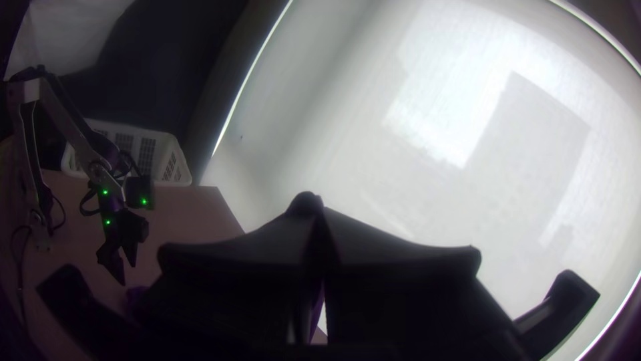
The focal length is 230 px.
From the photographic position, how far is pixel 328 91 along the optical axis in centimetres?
76.8

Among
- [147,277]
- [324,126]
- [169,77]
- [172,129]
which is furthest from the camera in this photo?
[172,129]

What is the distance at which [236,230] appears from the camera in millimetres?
717

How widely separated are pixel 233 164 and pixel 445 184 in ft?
2.95

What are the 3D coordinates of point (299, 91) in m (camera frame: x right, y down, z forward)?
(-0.082, -0.235, 0.848)

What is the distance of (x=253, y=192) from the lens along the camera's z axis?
923 mm

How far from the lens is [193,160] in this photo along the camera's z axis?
134.1 cm

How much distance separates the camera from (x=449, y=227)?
48.9 cm

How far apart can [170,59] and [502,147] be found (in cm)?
174.6

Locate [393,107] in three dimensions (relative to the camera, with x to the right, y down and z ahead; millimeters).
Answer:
(206, -129, 623)

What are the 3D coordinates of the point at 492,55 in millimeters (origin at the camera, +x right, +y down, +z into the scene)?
(467, -266, 453)

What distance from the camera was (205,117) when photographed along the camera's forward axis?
1.33 meters

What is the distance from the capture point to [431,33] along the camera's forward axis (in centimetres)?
56.8

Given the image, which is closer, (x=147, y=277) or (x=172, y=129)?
(x=147, y=277)

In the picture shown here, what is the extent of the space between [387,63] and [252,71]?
70.5 cm

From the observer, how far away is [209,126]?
4.176 feet

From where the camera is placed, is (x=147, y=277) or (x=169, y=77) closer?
(x=147, y=277)

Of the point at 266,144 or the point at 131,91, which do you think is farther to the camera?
the point at 131,91

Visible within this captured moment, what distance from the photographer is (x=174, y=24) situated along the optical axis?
1082mm

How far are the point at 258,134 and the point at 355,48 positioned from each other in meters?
0.53

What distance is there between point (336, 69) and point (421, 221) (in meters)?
0.56

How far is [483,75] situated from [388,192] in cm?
42.0

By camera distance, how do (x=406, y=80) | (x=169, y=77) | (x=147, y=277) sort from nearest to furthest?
(x=147, y=277), (x=406, y=80), (x=169, y=77)
